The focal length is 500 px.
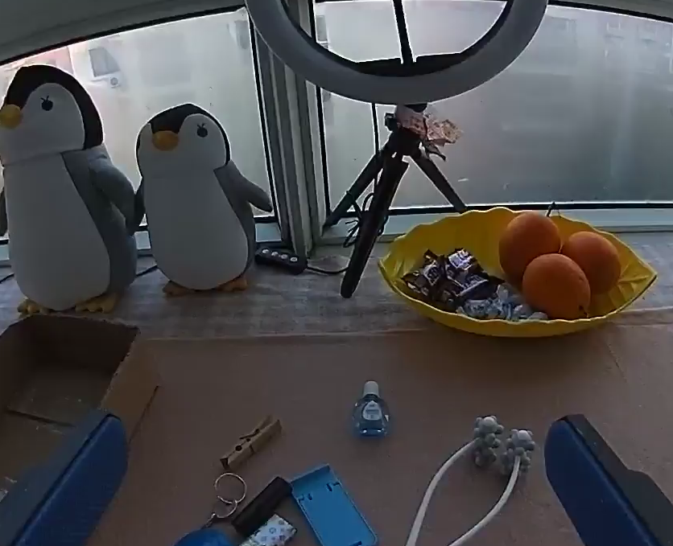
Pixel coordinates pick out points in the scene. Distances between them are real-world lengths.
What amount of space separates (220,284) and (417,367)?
251 millimetres

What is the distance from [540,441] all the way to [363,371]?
0.567 ft

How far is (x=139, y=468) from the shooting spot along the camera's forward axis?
0.37 m

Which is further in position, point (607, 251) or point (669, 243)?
point (669, 243)

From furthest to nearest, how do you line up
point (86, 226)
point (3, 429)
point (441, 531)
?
1. point (86, 226)
2. point (3, 429)
3. point (441, 531)

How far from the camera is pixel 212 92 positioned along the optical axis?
56.4 centimetres

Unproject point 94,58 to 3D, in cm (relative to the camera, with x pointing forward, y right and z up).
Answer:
(52.9, -30.2, 26.9)

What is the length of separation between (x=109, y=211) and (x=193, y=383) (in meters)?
0.24

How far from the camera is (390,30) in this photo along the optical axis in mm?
523

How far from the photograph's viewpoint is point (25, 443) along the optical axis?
0.38 meters

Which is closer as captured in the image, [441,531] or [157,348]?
[441,531]

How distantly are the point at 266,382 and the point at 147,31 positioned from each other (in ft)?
1.40

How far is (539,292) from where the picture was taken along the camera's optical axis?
0.46 m

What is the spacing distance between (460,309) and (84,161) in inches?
17.31

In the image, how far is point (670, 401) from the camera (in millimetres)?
378

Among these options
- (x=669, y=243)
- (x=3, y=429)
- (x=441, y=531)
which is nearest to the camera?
(x=441, y=531)

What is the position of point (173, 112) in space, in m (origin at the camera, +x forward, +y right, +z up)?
(0.493, -0.173, 0.171)

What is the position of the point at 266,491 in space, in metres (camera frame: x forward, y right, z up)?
(0.337, -0.051, -0.160)

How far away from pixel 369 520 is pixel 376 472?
4.3cm

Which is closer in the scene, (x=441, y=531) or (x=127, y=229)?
(x=441, y=531)

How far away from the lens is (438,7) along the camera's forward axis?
1.662 ft

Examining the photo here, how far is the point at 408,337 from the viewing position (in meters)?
0.49

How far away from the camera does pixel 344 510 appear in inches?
13.06
